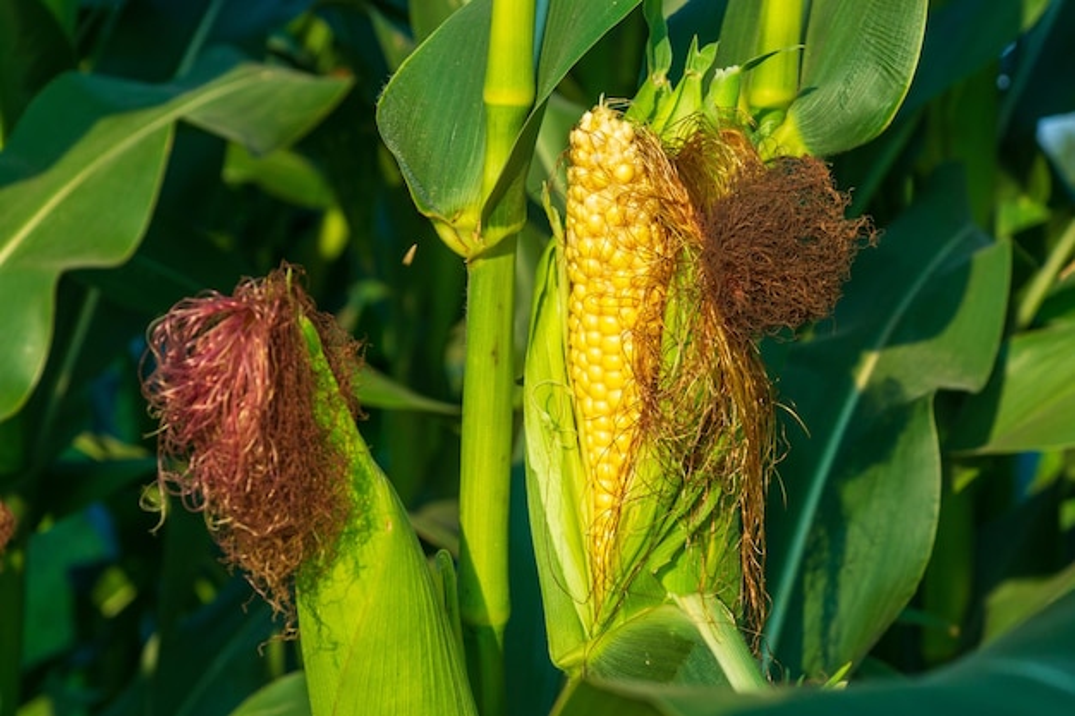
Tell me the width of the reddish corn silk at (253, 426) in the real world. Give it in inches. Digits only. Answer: 3.0
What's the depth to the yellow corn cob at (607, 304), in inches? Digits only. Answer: 31.0
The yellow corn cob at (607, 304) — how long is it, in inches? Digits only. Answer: 7.0
